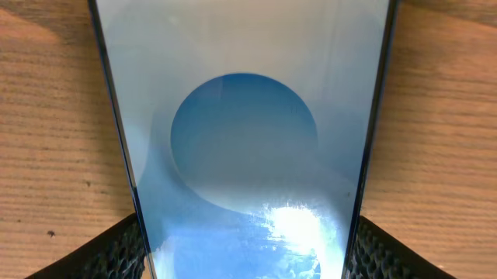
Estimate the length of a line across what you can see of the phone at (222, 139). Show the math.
Real size ~ 8.3 cm
Edge pixels: (120, 139), (371, 139)
Apparent size = 371 - 120 = 251 px
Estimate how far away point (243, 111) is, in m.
0.077
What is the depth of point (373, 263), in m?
0.076
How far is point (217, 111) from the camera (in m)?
0.077
